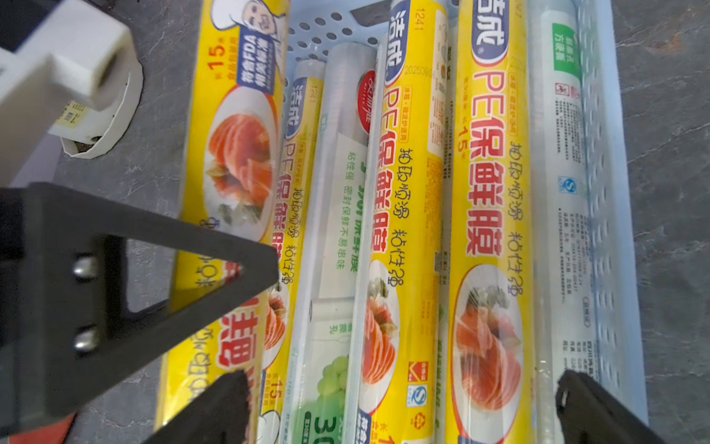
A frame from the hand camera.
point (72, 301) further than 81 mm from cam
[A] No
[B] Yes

B

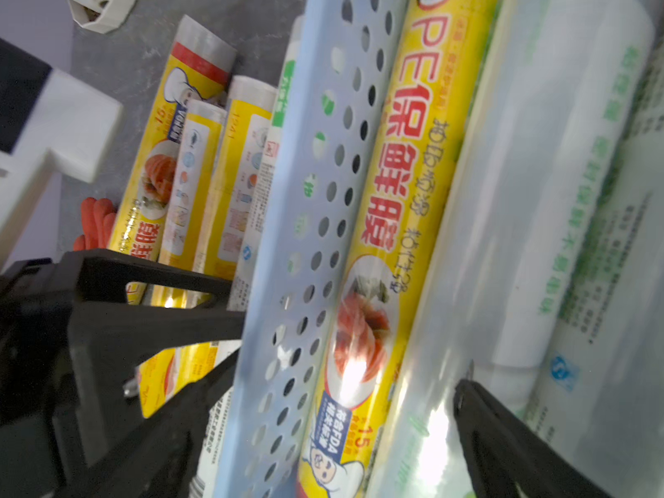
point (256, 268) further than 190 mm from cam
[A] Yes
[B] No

B

